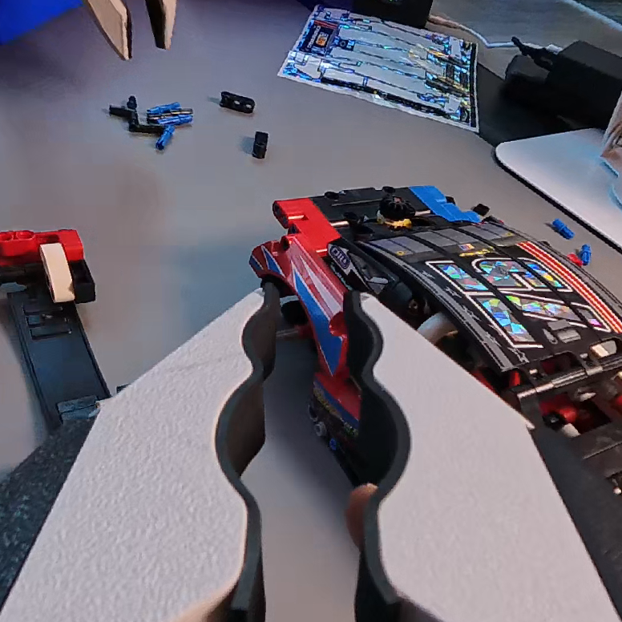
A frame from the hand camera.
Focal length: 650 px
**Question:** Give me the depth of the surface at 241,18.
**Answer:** 592 mm

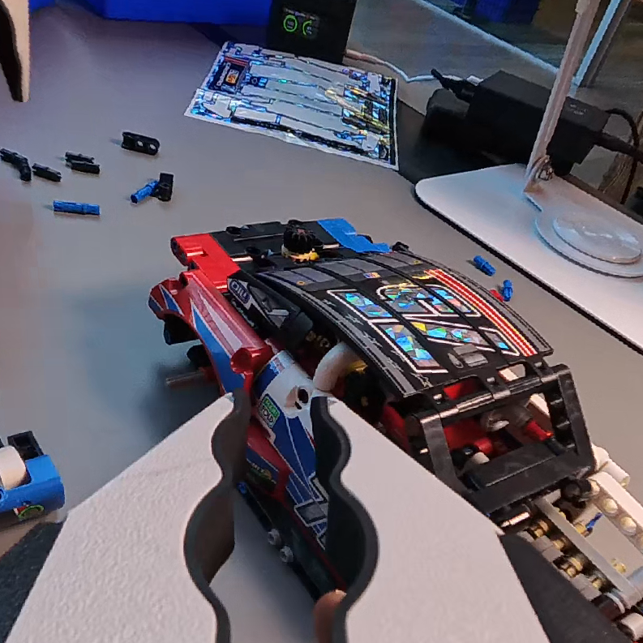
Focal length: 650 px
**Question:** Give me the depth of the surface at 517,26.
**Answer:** 4976 mm

